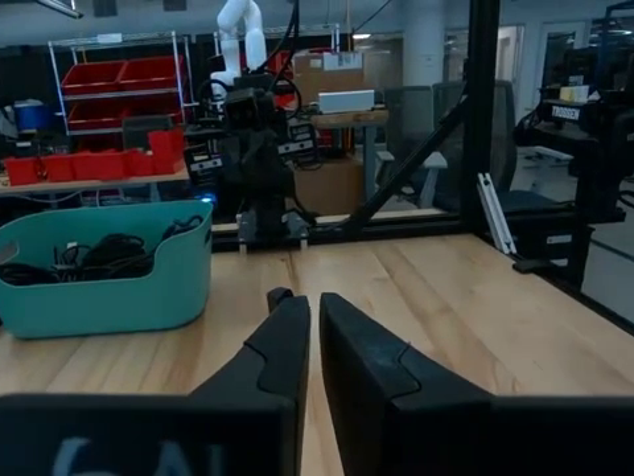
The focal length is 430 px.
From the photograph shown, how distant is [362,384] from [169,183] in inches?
85.62

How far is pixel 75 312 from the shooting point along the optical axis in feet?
1.524

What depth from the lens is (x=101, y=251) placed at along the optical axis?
21.21 inches

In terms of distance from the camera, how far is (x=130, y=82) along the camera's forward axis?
135.23 inches

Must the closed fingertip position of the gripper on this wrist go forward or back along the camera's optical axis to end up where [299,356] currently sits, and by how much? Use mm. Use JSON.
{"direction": "back", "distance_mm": 38}

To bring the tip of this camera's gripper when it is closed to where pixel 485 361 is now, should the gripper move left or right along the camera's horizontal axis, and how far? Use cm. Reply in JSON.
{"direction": "right", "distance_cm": 16.2}

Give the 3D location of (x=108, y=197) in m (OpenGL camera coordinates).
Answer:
(-1.451, 0.281, -2.865)

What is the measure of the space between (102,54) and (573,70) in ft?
14.746

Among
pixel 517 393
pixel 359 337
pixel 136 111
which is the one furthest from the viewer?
pixel 136 111

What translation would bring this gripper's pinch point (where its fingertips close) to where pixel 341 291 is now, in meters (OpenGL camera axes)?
(0.031, -0.053, -0.478)

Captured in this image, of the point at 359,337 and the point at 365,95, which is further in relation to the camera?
the point at 365,95

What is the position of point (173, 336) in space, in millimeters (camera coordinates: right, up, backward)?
(-166, -114, -480)

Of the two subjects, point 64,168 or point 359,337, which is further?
point 64,168

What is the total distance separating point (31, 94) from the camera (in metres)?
3.867

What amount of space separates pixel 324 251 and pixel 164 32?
394.1 centimetres

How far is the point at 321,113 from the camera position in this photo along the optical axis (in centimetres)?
220.6

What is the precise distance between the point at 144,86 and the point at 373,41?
237.4 centimetres

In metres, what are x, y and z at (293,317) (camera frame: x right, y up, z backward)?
(-0.005, -0.017, -0.090)

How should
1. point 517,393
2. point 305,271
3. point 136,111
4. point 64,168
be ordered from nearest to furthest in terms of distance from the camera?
point 517,393 → point 305,271 → point 64,168 → point 136,111

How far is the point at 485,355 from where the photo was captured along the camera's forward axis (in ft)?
1.437

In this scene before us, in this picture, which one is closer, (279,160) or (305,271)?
(279,160)

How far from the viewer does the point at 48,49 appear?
376.9cm

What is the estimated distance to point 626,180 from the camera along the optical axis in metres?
0.814

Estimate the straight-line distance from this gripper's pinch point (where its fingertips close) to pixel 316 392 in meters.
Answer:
0.299

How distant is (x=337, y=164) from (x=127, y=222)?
1913mm

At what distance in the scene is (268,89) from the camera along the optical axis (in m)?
0.617

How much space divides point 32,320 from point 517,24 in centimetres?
517.5
